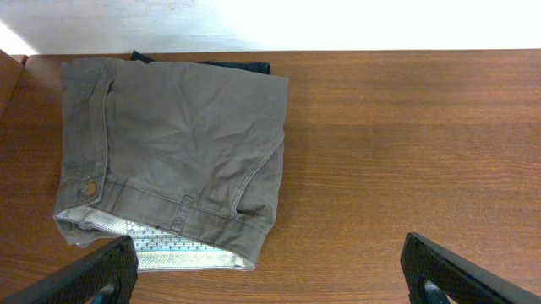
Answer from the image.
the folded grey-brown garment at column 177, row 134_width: 28.0 centimetres
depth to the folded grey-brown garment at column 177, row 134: 35.1 centimetres
